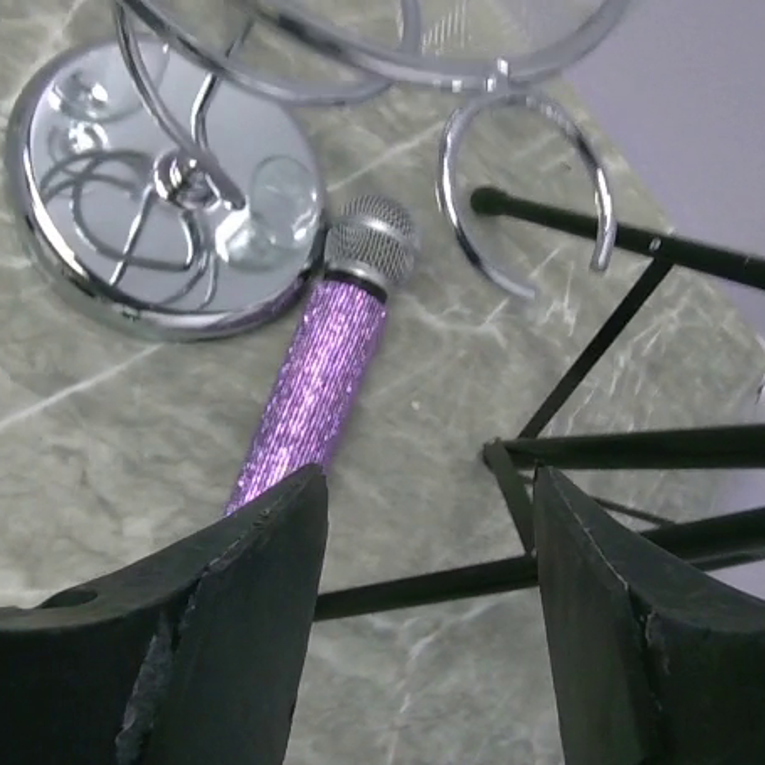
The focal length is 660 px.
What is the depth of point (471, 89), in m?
0.134
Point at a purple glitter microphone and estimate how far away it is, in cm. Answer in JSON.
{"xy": [374, 244], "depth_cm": 33.4}
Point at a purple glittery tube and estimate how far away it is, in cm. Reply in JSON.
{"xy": [340, 332], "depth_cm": 32.5}
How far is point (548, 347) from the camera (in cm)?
45.3
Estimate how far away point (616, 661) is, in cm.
7.1
